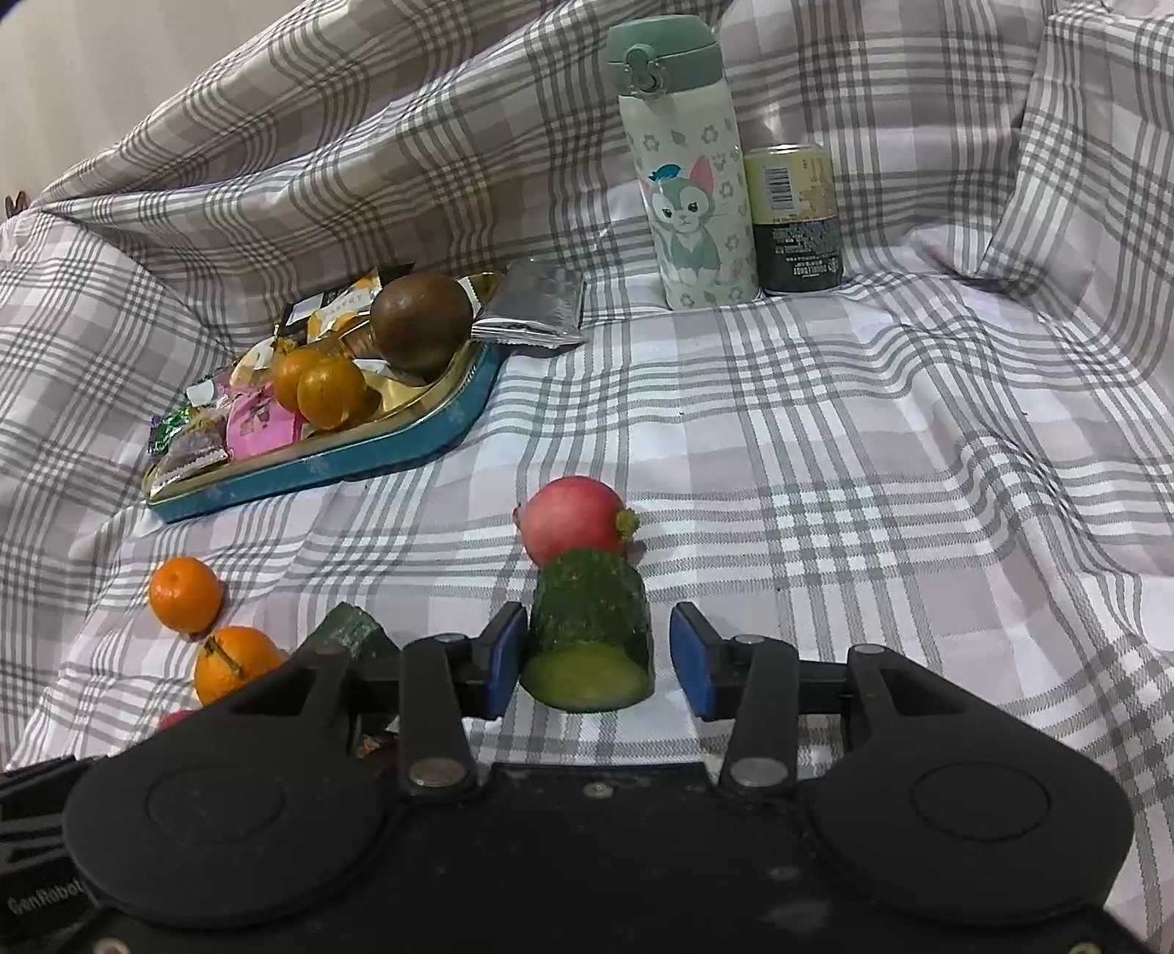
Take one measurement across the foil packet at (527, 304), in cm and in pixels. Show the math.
Real span ≈ 5.9 cm
Edges: (490, 296), (581, 317)
Apparent span = √((581 - 490)² + (317 - 296)²) = 93 px
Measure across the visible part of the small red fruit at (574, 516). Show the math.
Real span ≈ 3.7 cm
Edges: (517, 527), (622, 508)
Apparent span = √((622 - 517)² + (527 - 508)²) = 107 px
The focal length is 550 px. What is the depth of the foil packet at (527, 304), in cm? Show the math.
Distance = focal length × real span / apparent span = 550 × 5.9 / 93 = 34.9 cm
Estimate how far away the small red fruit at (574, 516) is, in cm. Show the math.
Distance = focal length × real span / apparent span = 550 × 3.7 / 107 = 19.0 cm
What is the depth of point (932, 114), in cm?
23.3
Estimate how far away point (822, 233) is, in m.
0.287
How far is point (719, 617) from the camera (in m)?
0.167
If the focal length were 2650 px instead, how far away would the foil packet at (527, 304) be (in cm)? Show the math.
Distance = focal length × real span / apparent span = 2650 × 5.9 / 93 = 168.1 cm
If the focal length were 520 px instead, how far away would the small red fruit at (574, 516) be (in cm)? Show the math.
Distance = focal length × real span / apparent span = 520 × 3.7 / 107 = 18.0 cm
